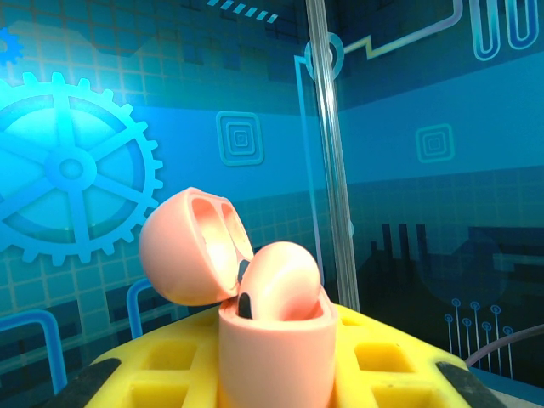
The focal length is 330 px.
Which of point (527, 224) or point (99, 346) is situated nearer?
point (99, 346)

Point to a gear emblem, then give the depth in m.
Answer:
(72, 171), 0.506 m

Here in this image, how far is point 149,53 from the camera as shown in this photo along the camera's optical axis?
0.590m

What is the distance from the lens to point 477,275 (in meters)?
0.666

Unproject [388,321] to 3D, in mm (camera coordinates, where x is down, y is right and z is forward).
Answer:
(300, 295, 837)

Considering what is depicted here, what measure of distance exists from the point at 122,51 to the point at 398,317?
0.823 metres

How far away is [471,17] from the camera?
0.620 metres

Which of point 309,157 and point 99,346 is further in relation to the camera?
point 309,157

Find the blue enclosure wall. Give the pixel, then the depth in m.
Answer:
(425, 212), 0.730 m

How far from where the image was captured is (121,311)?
54.1 centimetres

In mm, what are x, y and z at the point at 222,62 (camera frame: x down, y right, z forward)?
(-296, -104, 691)

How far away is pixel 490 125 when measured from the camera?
0.618 m

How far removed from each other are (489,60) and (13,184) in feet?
2.673

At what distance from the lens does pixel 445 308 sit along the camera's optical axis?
28.44 inches

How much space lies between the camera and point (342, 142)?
0.872m

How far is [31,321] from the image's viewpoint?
1.515 ft

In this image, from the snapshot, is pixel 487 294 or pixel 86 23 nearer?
pixel 86 23

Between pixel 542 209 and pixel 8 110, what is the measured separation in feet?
2.828

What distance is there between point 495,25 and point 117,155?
2.322 ft
